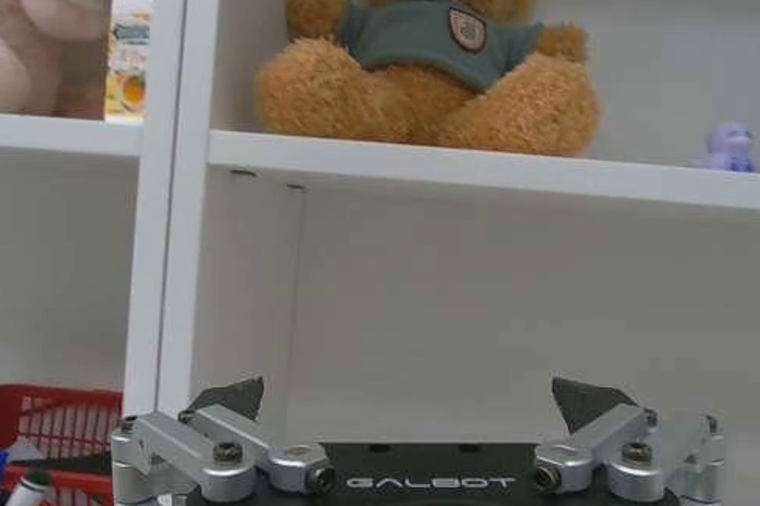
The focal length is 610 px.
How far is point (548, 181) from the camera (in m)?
0.316
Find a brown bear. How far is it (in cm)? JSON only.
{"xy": [429, 64], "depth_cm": 42.6}
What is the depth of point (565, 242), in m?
0.552
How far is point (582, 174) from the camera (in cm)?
31.4
